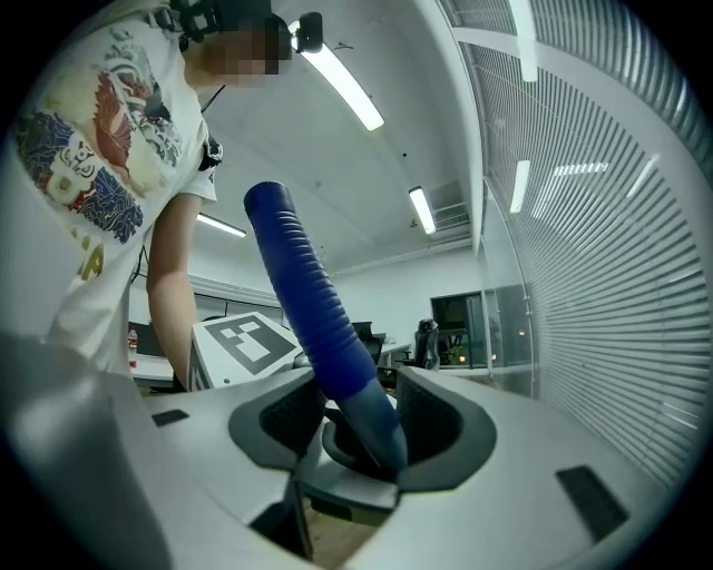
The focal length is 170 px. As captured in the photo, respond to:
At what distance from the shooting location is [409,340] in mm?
3999

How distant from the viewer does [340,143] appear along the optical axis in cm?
209.6

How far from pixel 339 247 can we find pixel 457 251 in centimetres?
320.1

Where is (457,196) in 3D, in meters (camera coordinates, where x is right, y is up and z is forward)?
(2.097, 1.937, 3.095)

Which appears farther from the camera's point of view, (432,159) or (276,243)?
(432,159)

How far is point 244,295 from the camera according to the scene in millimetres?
3982

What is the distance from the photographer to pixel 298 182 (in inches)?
105.32

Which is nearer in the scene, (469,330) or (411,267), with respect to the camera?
(469,330)

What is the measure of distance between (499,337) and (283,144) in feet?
14.344

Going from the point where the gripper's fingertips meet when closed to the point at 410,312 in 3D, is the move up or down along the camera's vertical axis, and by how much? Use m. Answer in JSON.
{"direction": "down", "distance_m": 0.611}

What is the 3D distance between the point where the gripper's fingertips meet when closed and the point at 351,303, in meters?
4.946

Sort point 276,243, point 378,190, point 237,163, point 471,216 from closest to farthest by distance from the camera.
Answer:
point 276,243, point 237,163, point 471,216, point 378,190

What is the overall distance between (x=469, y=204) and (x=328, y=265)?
14.586 feet

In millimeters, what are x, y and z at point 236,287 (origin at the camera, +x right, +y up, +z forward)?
(-3184, -45, 3787)

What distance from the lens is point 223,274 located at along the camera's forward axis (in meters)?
3.555

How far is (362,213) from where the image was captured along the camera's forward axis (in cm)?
362.0

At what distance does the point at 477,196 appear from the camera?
173.5 centimetres

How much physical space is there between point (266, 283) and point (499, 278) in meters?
5.208

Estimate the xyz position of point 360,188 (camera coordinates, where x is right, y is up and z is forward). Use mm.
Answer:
(5, 1870, 2969)

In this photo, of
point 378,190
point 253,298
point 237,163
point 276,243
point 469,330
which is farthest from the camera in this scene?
point 253,298

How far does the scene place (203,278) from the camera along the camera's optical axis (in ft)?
10.222

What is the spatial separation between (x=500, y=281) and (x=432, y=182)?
2292 mm

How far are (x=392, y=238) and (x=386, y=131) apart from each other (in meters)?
2.804

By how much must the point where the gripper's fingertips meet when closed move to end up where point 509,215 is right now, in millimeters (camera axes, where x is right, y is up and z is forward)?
(1180, 609, 900)

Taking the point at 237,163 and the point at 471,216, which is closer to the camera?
the point at 237,163

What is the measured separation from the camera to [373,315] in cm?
459.5

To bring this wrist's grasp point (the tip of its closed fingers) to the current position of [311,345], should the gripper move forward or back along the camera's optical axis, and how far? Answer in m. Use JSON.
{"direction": "back", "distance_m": 0.025}
